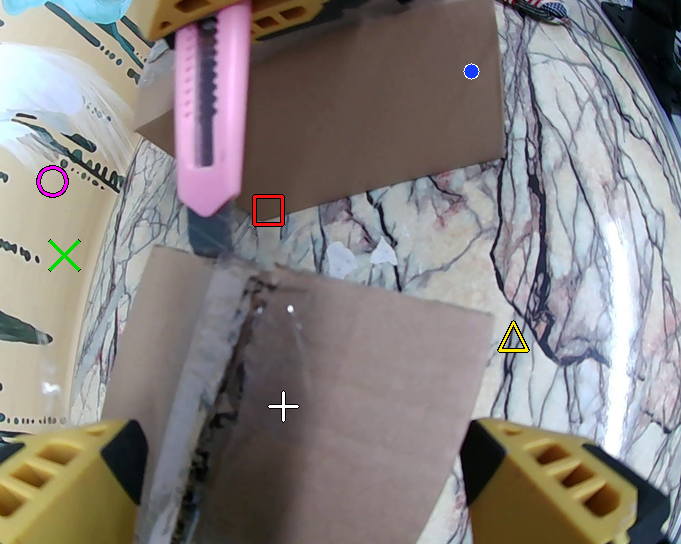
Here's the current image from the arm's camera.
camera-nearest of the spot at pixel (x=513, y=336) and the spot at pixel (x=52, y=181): the spot at pixel (x=513, y=336)
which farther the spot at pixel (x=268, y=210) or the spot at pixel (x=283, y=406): the spot at pixel (x=268, y=210)
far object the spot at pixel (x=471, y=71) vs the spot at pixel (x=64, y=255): the spot at pixel (x=64, y=255)
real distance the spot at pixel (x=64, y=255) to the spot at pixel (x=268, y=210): 0.341 meters
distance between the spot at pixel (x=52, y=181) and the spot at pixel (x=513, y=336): 0.574 meters
